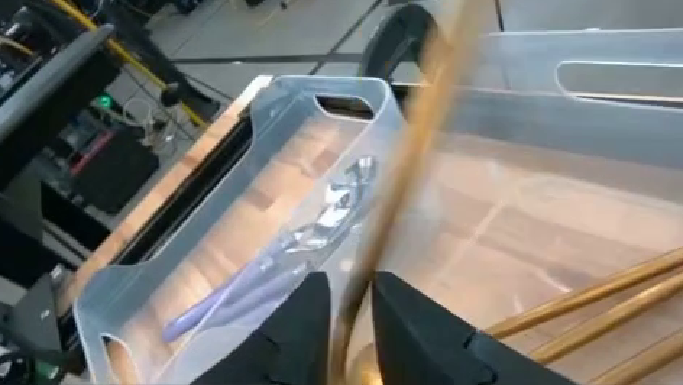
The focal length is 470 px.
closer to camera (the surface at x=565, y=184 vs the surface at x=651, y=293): surface at x=651, y=293
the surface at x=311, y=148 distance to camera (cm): 39.4
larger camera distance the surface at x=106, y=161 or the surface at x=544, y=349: surface at x=106, y=161
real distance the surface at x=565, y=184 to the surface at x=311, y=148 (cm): 21.2
